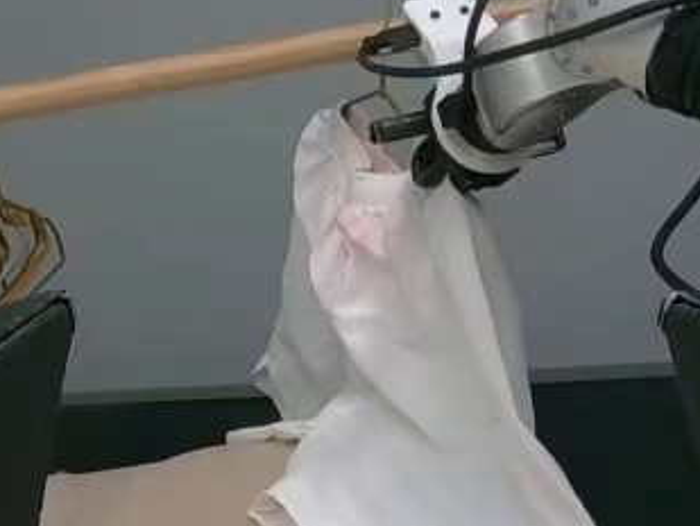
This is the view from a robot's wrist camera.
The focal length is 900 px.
Operator: Range to the spot at (399, 350), in meters? Round it.
Robot: ~0.62 metres.
Operator: Find the distance between the spot at (295, 515) and the camera. Report lengths in meters. Round it.
Robot: ~0.58 metres.
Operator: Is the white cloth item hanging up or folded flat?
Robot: Hanging up
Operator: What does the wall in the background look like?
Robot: It is a plain grey wall with a dark section along the bottom.
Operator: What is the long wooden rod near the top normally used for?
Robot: It is used for hanging clothes on.
Operator: i need the depth for the point at (408, 406)
Report lengths in meters. Round it.
Robot: ~0.62 metres.
Operator: What's the range from the camera to the spot at (420, 205), in meters? Round it.
Robot: ~0.59 metres.
